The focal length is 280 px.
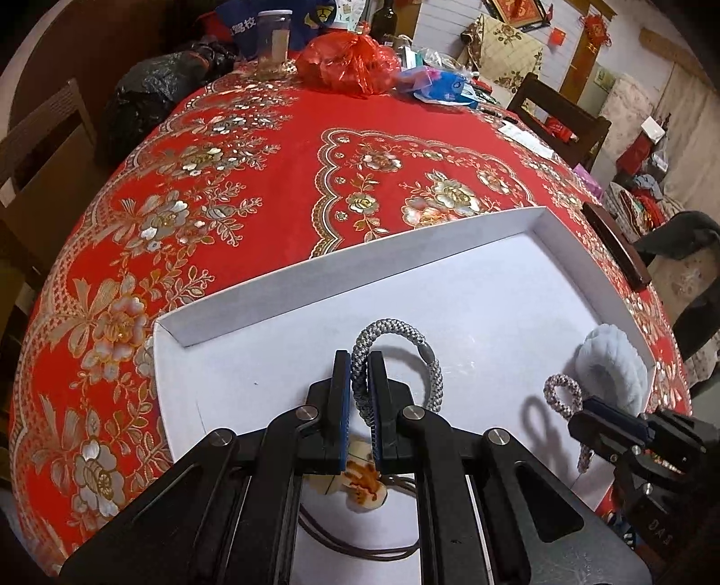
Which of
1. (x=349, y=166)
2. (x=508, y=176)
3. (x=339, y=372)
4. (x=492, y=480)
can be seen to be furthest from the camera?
(x=508, y=176)

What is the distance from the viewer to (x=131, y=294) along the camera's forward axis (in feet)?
0.494

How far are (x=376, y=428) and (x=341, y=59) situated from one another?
0.580m

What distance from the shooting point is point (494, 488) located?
49 millimetres

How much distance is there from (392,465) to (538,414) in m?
0.136

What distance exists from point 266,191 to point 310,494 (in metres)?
0.228

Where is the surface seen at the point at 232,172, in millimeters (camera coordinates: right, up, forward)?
(-122, 120, 236)

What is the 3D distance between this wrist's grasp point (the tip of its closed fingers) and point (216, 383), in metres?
0.076

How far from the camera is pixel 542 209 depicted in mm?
226

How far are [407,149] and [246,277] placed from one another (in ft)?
0.830

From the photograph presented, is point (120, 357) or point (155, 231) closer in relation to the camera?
point (120, 357)

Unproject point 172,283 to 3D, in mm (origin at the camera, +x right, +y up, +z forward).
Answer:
(-127, 7, 161)

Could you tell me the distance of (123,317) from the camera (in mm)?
140

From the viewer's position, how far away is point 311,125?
31.4 centimetres

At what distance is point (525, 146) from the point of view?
434 millimetres

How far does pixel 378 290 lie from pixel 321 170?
148 mm

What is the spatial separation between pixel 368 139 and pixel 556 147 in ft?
2.083

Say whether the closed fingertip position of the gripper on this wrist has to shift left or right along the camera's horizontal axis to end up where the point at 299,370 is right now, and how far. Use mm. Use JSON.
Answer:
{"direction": "left", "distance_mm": 30}

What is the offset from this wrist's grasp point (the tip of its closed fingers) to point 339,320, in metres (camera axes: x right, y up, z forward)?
(-0.009, 0.020, 0.031)

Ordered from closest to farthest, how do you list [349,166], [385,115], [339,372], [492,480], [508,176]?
[492,480], [339,372], [349,166], [508,176], [385,115]

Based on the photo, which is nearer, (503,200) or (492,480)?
(492,480)

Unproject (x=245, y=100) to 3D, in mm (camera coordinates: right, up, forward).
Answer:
(-190, 335, 366)

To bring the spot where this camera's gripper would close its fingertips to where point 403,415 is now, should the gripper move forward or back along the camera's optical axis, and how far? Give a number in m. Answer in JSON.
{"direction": "back", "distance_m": 0.053}

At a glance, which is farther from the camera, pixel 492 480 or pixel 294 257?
pixel 294 257

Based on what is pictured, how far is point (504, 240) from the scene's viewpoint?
0.753 feet

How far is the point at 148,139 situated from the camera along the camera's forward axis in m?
0.278

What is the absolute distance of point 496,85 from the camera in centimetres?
189.1
